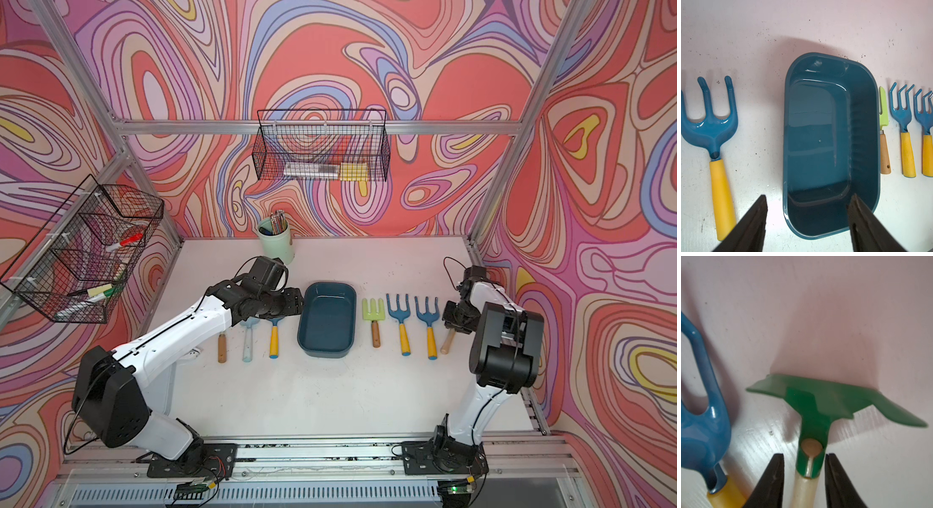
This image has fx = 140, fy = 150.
- Current distance from fingertips to the blue fork at (695,430)? A rough figure will do.
- 3 inches
